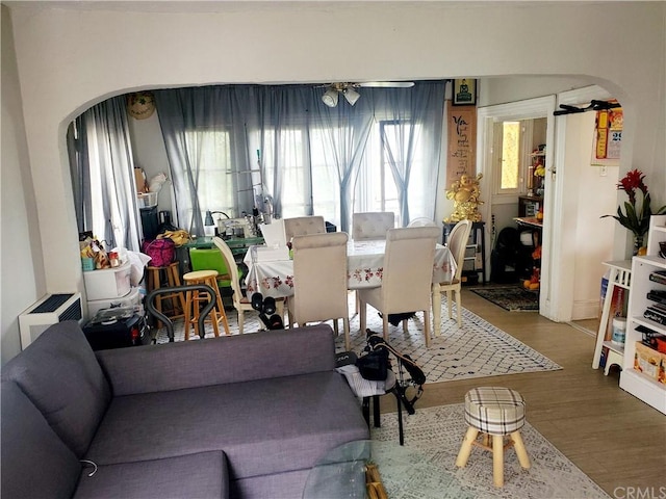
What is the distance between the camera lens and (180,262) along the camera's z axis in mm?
5566

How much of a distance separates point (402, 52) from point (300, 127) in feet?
8.88

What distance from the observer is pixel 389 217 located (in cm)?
521

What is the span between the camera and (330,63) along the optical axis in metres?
3.14

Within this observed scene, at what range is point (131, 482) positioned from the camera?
1867 mm

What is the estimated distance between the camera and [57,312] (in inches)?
105

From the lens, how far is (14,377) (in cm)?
189

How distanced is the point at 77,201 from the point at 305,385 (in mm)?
2321

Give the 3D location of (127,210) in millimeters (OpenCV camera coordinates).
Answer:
(-1882, -357, 4691)

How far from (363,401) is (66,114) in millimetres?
2320

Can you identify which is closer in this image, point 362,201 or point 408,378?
point 408,378

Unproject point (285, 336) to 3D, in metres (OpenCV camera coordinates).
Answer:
(-0.25, 0.46, 2.71)

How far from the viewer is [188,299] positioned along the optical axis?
14.6 ft

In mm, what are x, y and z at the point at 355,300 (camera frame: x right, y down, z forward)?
(234, 538, 5348)

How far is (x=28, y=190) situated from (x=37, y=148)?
250 millimetres

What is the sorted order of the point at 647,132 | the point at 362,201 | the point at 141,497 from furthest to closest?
the point at 362,201 > the point at 647,132 > the point at 141,497

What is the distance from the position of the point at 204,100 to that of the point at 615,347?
4.48 meters

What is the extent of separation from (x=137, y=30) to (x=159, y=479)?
7.84 ft

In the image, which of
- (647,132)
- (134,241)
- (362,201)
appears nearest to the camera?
(647,132)

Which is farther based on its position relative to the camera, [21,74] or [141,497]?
[21,74]

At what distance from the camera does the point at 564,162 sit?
4.44 m

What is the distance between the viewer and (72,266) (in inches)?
121
